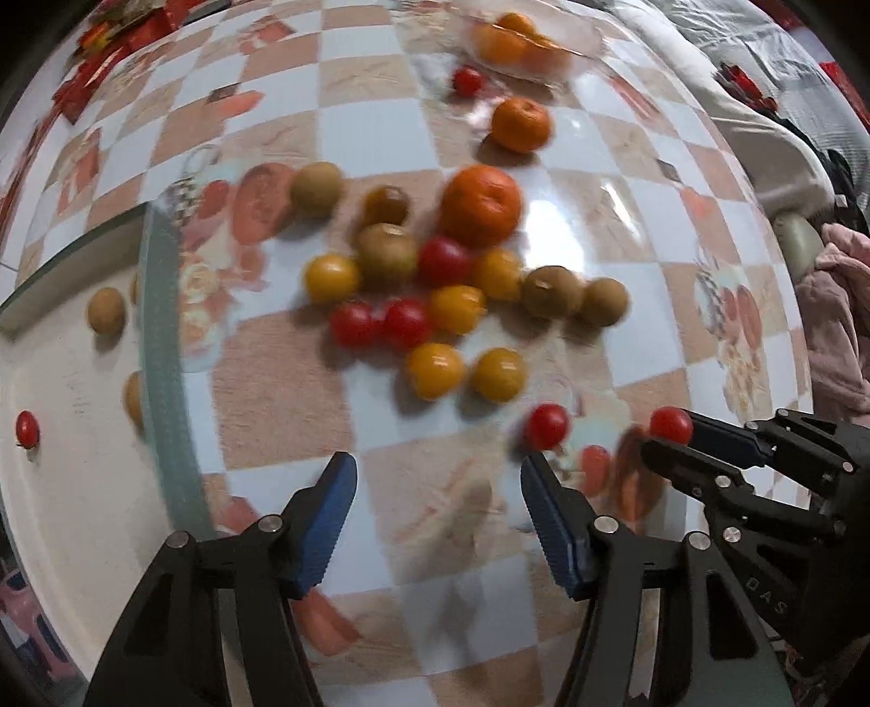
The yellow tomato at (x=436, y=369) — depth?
12.0 cm
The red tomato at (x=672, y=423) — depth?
12.1 cm
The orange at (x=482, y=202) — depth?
11.8 cm
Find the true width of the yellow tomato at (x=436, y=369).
2.0 cm
